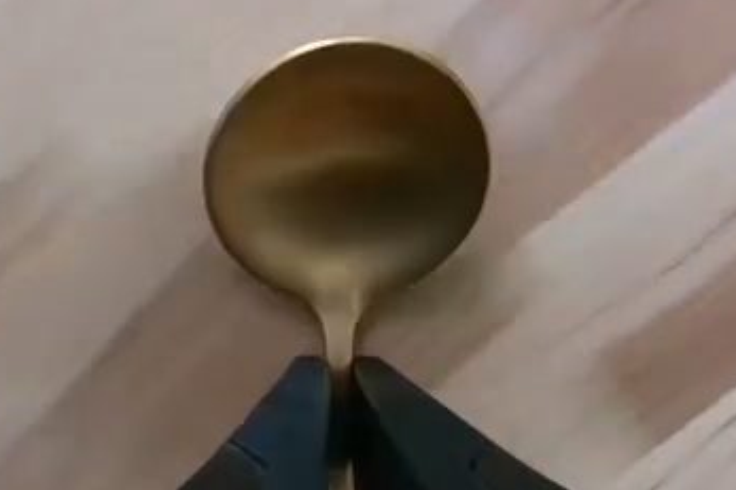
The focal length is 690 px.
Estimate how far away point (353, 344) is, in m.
0.104
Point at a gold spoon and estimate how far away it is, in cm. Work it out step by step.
Position in the image: (346, 168)
Edges: (261, 281), (430, 60)
Apparent span = √((430 − 261)² + (281 − 60)²) = 278 px
Physical span ≈ 4.0 cm
Depth = focal length × physical span / apparent span = 690 × 4.0 / 278 = 9.9 cm
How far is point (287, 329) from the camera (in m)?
0.107
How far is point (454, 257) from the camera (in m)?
0.108
